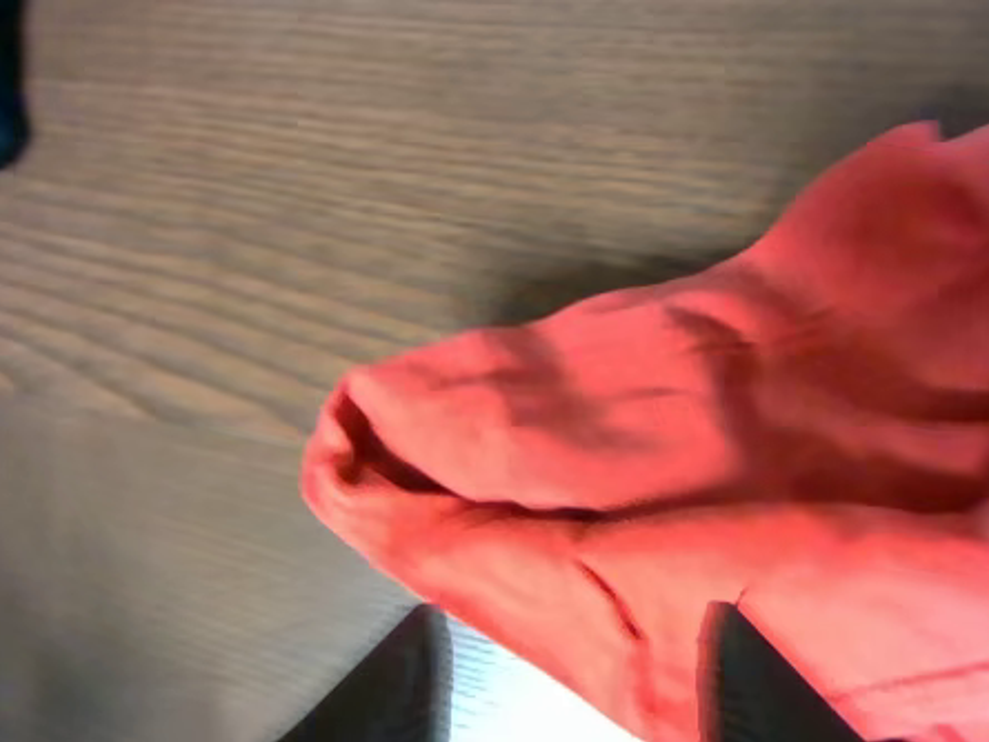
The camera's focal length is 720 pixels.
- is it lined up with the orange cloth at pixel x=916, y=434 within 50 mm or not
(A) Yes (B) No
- (B) No
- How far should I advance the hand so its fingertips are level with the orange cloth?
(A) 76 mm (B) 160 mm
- (A) 76 mm
